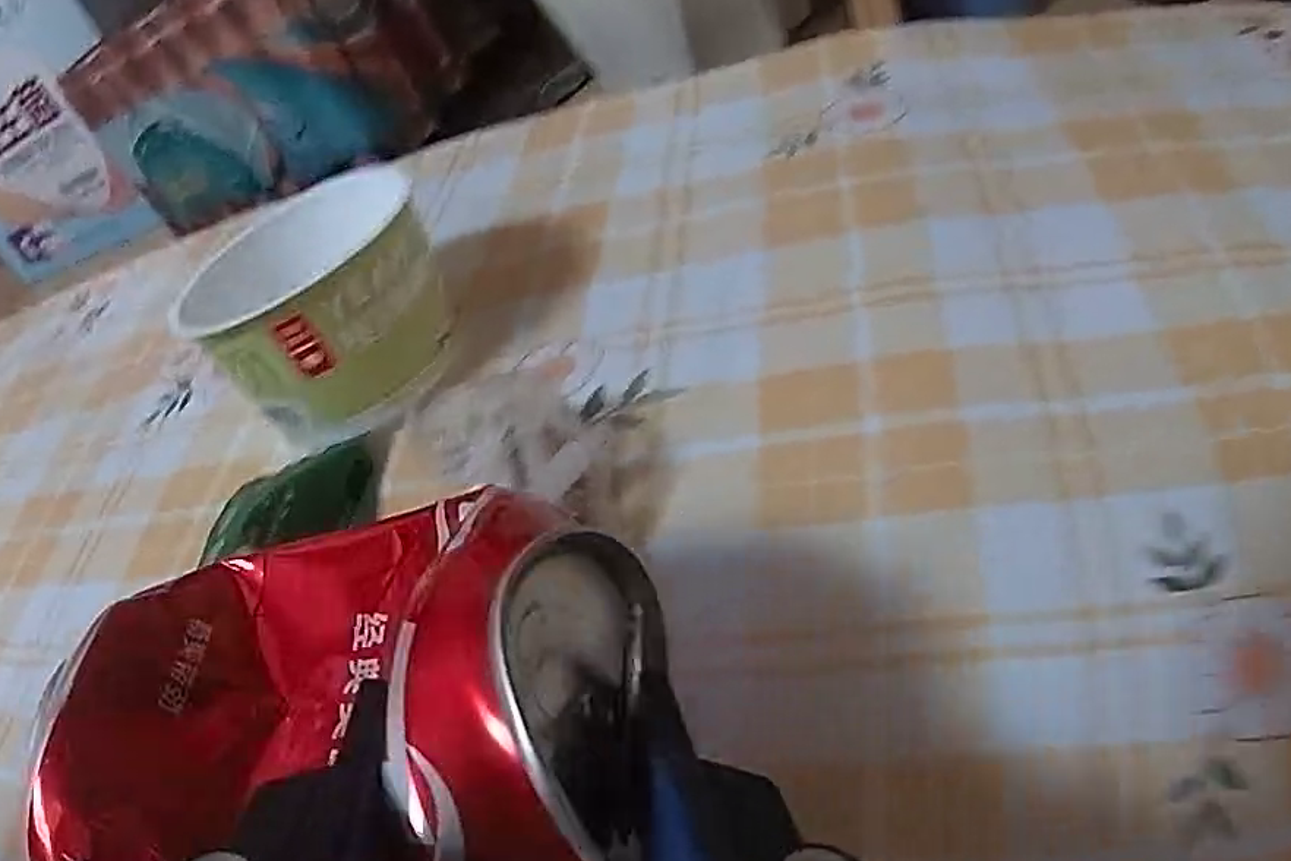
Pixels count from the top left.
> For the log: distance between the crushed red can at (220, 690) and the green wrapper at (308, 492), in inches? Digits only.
4.3
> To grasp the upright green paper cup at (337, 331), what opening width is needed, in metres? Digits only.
0.071
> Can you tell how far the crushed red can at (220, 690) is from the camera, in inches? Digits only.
5.6
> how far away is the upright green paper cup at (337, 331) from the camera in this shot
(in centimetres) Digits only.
24.3
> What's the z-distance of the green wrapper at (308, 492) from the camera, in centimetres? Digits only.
24.6
